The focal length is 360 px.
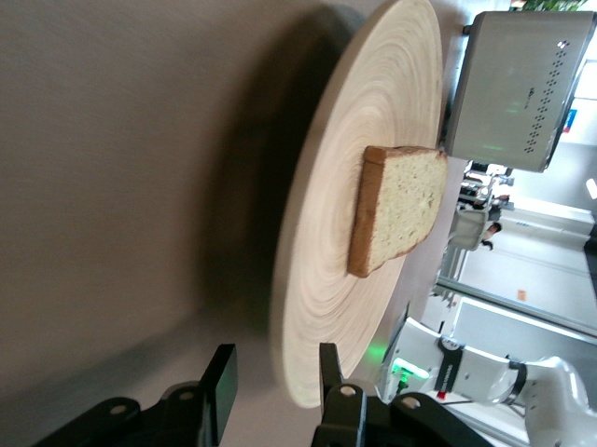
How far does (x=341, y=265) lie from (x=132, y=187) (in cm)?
19.6

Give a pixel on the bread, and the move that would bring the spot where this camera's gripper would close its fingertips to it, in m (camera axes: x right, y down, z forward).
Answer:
[396,209], offset (0.093, -0.078, 0.147)

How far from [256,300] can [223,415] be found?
100 millimetres

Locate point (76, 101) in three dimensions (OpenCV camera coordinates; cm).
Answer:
(-6.7, -3.8, 10.6)

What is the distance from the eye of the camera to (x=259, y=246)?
0.713ft

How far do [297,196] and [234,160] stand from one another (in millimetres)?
43

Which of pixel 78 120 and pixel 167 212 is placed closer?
pixel 78 120

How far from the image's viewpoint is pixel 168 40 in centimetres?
12.8

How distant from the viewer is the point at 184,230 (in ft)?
0.522

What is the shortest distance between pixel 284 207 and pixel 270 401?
169mm

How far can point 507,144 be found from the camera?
60.5cm

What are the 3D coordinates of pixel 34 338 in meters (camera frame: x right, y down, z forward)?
(-0.085, 0.035, 0.114)

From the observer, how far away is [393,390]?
836mm

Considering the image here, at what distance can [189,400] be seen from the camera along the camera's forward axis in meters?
0.113

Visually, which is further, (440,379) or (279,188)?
(440,379)

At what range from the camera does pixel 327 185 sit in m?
0.241

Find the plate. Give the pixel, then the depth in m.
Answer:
(391, 113), 0.293 m

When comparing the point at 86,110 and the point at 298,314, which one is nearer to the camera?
the point at 86,110

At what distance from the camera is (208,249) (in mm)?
177
